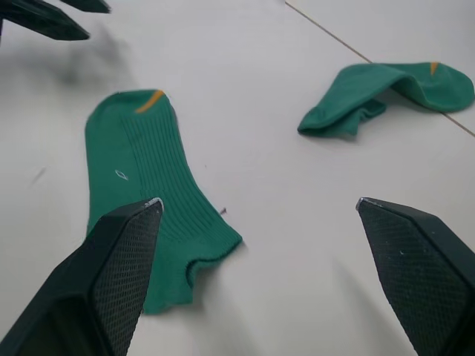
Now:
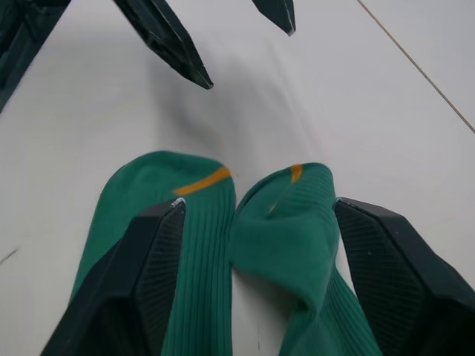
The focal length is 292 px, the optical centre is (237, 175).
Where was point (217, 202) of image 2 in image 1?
[163, 116]
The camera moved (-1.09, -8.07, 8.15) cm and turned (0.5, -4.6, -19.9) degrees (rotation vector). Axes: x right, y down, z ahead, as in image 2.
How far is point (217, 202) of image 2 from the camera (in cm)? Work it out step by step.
Match in image 1: (163, 116)
Lens distortion: small
Corrected for the turn = (163, 116) rotated by (-0.5, 4.6, 19.9) degrees = (211, 102)
Shift in y = 102 - 202 = -100 px
Pixels from centre = 102 - 175 = -73 px
Depth = (focal length * move down - pixels from centre * move ahead) / shift = (292 * (-8.07) - (-73) * 8.15) / (-100) = (-2356.44 - (-594.95)) / (-100) = -1761.49 / (-100) = 17.6 cm
